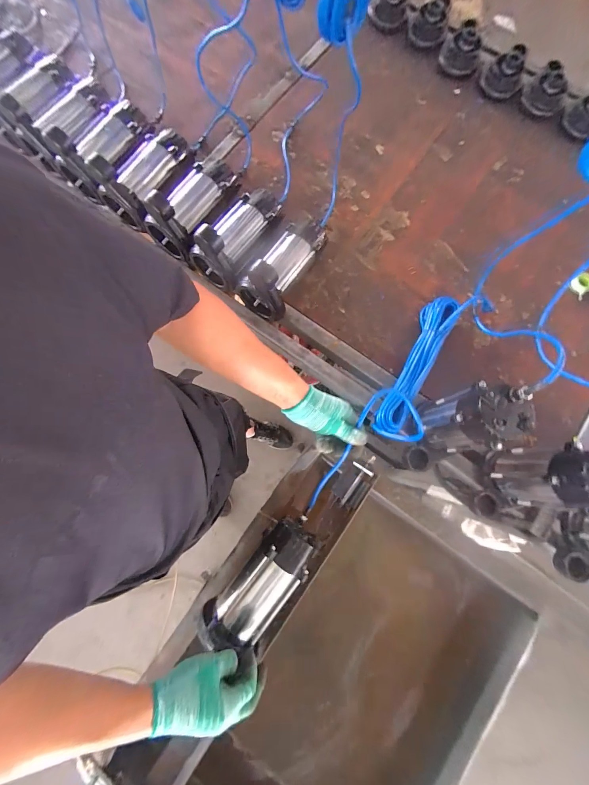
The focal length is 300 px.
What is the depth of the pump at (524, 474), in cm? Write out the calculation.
Endpoints: (475, 480), (588, 472)
Physical span ≈ 21.8 cm
Span in pixels = √((588 - 475)² + (480 - 472)²) = 113 px
Distance = focal length × physical span / span in pixels = 300 × 21.8 / 113 = 57.9 cm
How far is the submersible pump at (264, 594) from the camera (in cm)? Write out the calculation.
Endpoints: (299, 521), (215, 650)
Physical span ≈ 27.5 cm
Span in pixels = √((299 - 215)² + (650 - 521)²) = 154 px
Distance = focal length × physical span / span in pixels = 300 × 27.5 / 154 = 53.6 cm
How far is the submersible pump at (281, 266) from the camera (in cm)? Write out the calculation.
Endpoints: (313, 223), (259, 317)
Physical span ≈ 24.3 cm
Span in pixels = √((313 - 259)² + (317 - 223)²) = 108 px
Distance = focal length × physical span / span in pixels = 300 × 24.3 / 108 = 67.5 cm
